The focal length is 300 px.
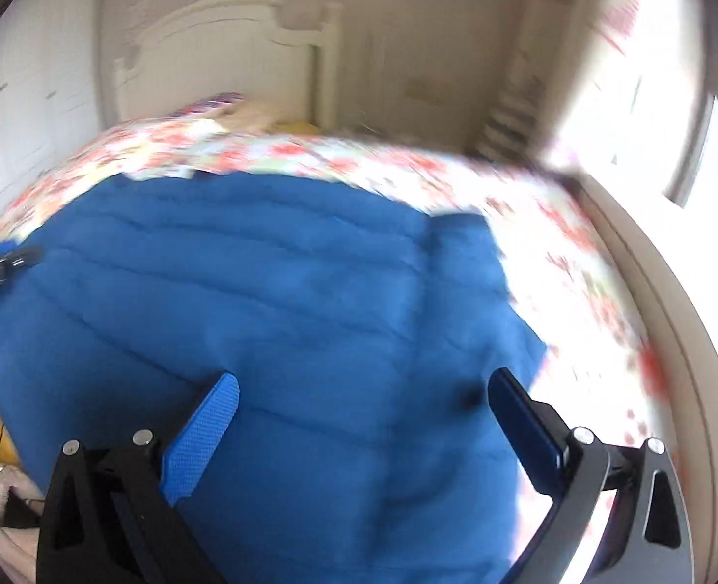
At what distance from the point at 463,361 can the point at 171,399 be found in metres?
0.132

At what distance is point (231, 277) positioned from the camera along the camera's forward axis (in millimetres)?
158

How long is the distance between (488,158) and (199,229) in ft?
2.782

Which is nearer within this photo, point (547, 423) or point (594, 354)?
point (547, 423)

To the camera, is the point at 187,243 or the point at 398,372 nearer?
the point at 398,372

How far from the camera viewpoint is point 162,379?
0.113 meters

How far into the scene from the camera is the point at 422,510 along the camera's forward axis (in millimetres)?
86

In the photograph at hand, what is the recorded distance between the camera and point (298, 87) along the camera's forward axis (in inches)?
39.92

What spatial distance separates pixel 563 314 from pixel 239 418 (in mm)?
249

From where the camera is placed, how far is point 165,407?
0.342ft

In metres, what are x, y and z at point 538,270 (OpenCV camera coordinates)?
(0.171, -0.020, 0.253)

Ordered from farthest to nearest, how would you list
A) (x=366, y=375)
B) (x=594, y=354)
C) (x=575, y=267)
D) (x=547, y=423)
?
(x=575, y=267), (x=594, y=354), (x=366, y=375), (x=547, y=423)

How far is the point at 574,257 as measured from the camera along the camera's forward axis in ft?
0.903

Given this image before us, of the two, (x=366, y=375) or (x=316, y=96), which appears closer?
(x=366, y=375)

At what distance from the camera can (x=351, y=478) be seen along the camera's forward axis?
0.312 feet

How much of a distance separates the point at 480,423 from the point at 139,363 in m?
0.159

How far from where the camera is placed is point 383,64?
902 millimetres

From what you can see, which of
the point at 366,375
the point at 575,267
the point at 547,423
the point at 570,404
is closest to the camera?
the point at 547,423

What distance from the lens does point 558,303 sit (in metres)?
0.224

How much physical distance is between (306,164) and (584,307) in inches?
14.56

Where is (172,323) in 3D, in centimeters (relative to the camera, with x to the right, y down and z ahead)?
(-9.6, 1.6, 13.4)

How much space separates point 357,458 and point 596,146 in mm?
604

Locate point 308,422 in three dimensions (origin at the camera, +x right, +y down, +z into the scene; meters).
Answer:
(-0.020, 0.051, 0.109)
